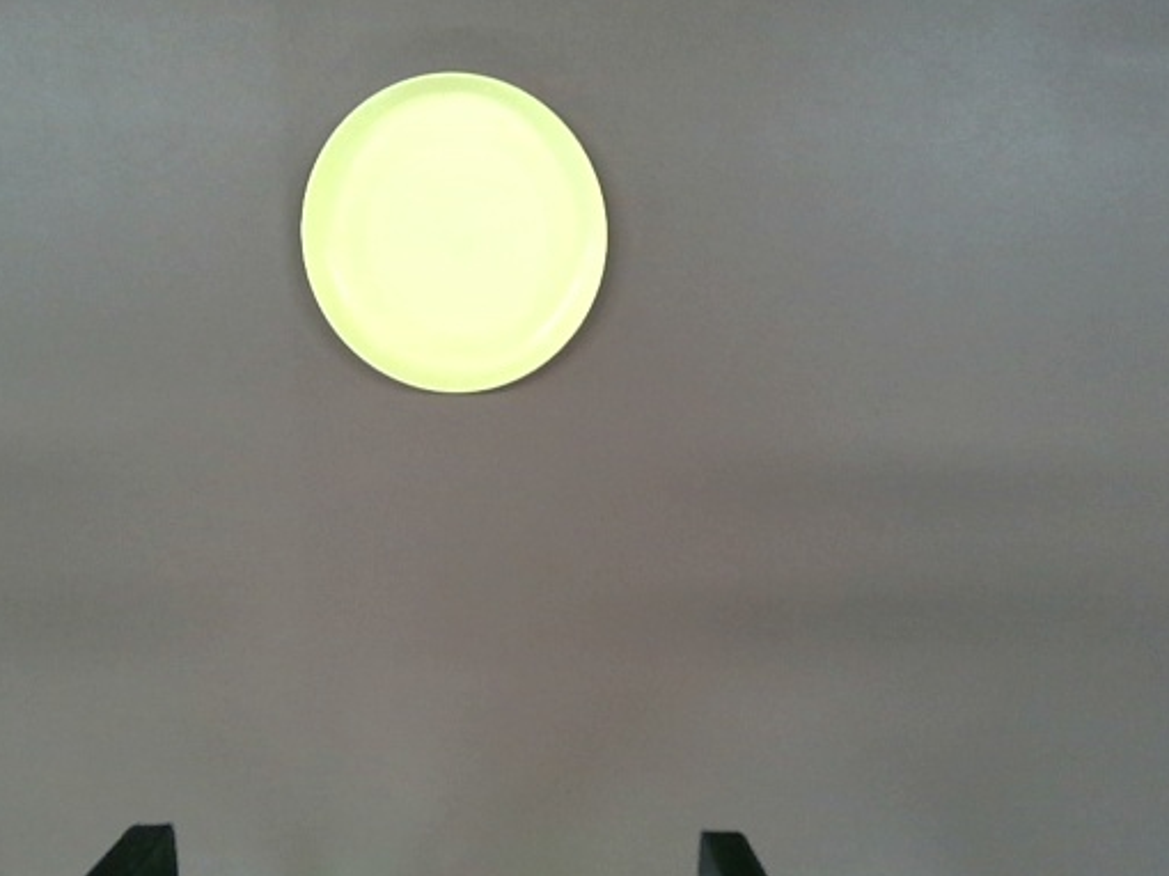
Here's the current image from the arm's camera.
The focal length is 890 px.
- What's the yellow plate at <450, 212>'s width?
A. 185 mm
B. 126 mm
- A. 185 mm
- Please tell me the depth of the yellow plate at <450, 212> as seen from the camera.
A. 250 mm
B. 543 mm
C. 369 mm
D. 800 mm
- B. 543 mm
